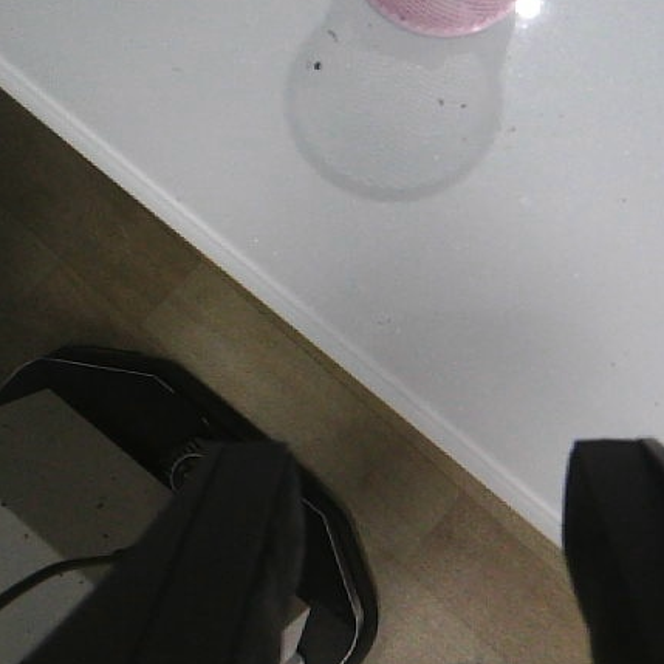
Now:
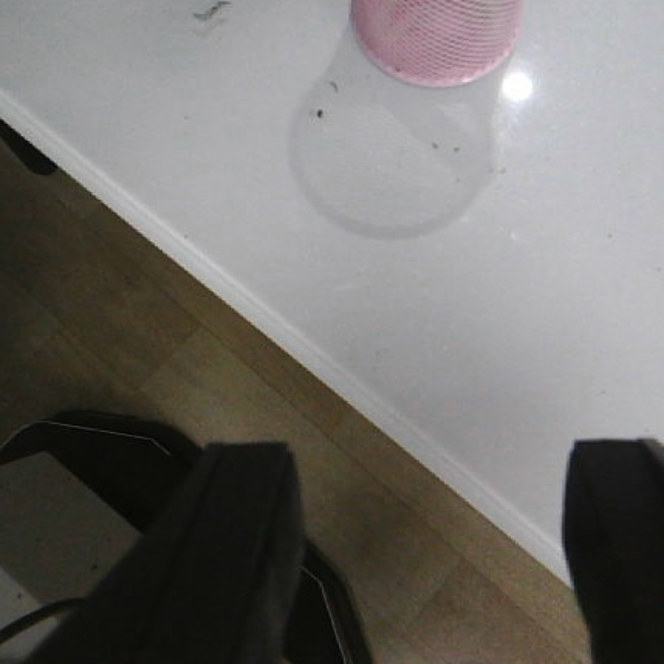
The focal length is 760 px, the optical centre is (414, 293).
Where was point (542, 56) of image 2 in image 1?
[557, 2]
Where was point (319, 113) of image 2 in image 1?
[317, 65]
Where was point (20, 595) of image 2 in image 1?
[27, 535]
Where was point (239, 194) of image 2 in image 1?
[233, 153]
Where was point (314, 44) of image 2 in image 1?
out of view
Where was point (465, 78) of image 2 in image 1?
[474, 26]
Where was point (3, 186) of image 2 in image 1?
out of view
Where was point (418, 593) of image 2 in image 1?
[419, 525]
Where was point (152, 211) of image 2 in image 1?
[142, 171]
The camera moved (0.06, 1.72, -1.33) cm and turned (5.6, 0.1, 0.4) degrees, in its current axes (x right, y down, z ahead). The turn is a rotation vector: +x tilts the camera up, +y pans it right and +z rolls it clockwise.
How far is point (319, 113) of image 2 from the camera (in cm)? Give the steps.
Same point in image 1: (317, 65)
Lens distortion: small
With the camera's turn undone = (317, 65) rotated by (-5.6, -0.1, -0.4) degrees = (317, 145)
Disparity in y = 145 - 113 = 32 px
Pixels from centre = 145 - 293 = -148 px
Depth = (focal length × move down - pixels from centre × move ahead) / disparity = (760 × 1.72 - (-148) × (-1.33)) / 32 = (1307.2 - 196.84) / 32 = 1110.36 / 32 = 34.7 cm
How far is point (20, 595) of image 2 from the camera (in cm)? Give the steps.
Same point in image 1: (27, 535)
Lens distortion: small
With the camera's turn undone = (27, 535) rotated by (-5.6, -0.1, -0.4) degrees = (13, 623)
Disparity in y = 623 - 595 = 28 px
Pixels from centre = 623 - 293 = 330 px
Depth = (focal length × move down - pixels from centre × move ahead) / disparity = (760 × 1.72 - 330 × (-1.33)) / 28 = (1307.2 - (-438.9)) / 28 = 1746.1 / 28 = 62.4 cm
